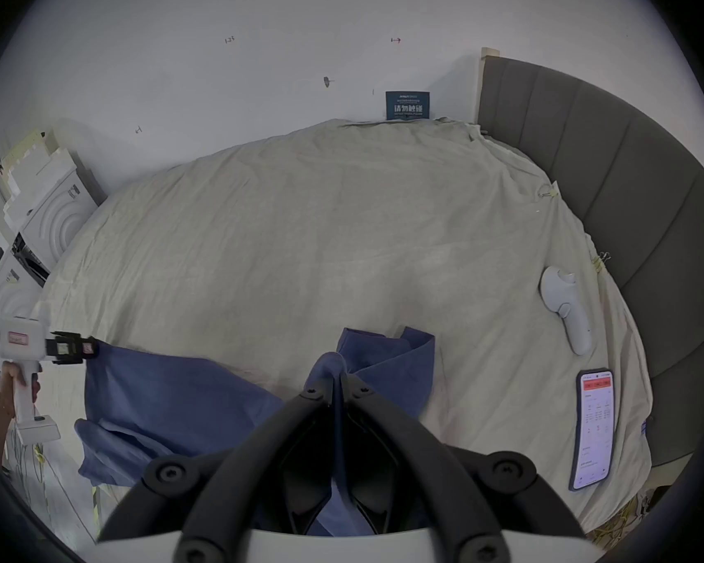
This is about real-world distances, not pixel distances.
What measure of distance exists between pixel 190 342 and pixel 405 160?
56.6 centimetres

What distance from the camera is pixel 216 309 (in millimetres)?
310

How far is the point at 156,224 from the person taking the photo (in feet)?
1.578

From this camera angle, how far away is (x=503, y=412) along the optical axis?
0.658 ft

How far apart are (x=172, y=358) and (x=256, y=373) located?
14.4 cm

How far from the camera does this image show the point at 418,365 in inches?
8.96

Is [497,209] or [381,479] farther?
[497,209]

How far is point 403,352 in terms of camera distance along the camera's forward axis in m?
0.246

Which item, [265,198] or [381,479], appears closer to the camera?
[381,479]

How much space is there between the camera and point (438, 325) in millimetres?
267

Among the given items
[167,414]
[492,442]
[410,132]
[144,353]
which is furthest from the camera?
[410,132]

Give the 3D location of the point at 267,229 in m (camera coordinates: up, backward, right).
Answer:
(0.095, -0.399, -0.153)

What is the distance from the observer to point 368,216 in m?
0.387

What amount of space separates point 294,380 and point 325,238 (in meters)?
0.219

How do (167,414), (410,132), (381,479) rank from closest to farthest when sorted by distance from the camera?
(381,479) → (167,414) → (410,132)

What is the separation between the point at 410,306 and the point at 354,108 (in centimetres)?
85.4

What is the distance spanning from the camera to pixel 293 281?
32.7 cm

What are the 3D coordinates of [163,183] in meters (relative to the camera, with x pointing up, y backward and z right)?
(0.397, -0.685, -0.759)

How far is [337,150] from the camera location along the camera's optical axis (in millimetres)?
578

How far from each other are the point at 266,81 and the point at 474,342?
3.412ft

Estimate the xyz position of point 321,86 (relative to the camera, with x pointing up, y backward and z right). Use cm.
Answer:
(74.1, -68.1, -10.9)

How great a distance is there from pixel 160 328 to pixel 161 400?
0.129 m

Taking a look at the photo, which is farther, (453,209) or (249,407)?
(453,209)
